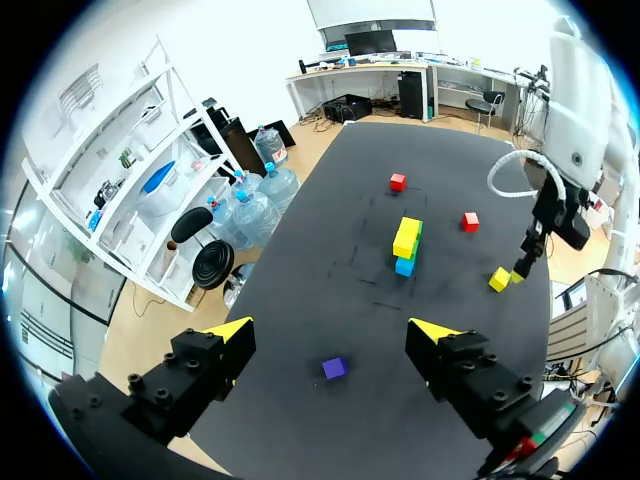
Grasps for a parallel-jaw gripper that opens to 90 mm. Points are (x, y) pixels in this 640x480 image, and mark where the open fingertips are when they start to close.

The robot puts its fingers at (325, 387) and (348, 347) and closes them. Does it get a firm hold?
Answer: Yes

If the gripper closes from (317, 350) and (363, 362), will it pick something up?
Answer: No

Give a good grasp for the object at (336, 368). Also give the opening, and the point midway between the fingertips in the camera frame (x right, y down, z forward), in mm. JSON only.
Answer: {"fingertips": [[322, 372], [352, 363]], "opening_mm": 54, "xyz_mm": [13, 206, 308]}

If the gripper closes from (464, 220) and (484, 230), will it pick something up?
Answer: No

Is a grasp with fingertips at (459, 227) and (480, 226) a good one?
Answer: Yes

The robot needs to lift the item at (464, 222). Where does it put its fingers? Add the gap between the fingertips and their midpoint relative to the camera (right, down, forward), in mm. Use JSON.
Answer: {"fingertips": [[458, 217], [480, 233]], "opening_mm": 62, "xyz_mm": [306, -42, 386]}

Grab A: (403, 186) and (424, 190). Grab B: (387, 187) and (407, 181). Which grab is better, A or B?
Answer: B

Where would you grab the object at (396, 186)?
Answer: [[388, 182], [408, 187]]

